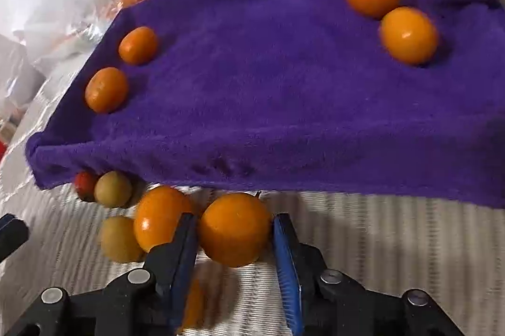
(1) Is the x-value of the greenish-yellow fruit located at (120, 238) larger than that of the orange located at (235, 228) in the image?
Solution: no
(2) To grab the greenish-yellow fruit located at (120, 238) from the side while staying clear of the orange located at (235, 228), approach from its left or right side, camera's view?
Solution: left
